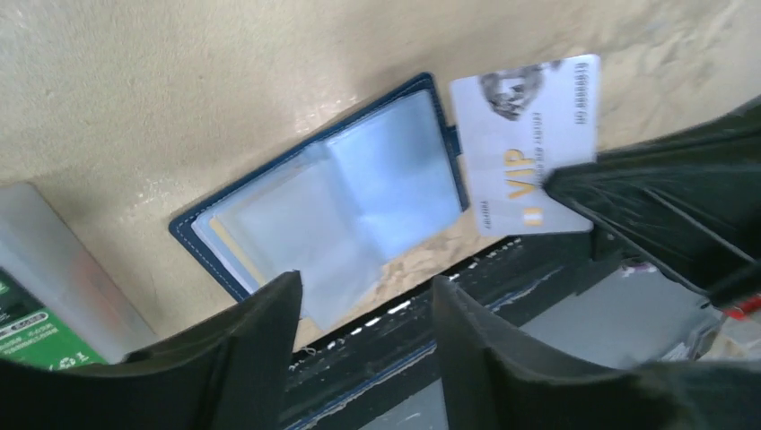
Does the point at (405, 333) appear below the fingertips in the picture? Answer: yes
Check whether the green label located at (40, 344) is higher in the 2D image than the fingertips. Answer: no
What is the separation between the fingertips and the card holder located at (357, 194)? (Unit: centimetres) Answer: 8.3 centimetres
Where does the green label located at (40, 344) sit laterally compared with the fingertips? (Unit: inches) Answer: 4.8 inches to the left
